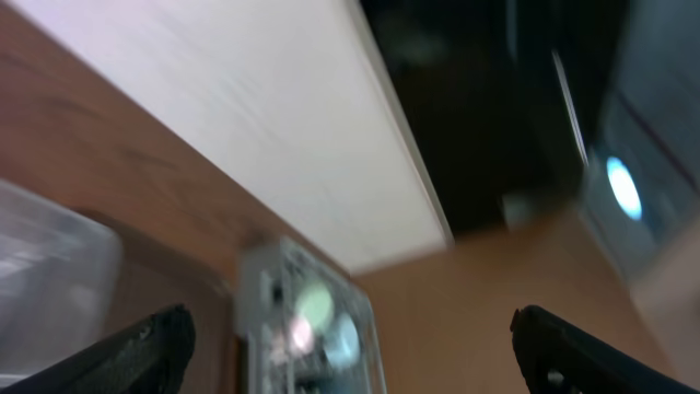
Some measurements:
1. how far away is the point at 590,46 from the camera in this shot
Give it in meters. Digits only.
0.662
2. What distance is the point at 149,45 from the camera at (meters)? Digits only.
0.506
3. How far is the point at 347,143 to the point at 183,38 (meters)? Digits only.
0.353
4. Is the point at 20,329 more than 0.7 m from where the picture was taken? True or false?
False
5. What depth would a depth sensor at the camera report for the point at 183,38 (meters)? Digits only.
0.507
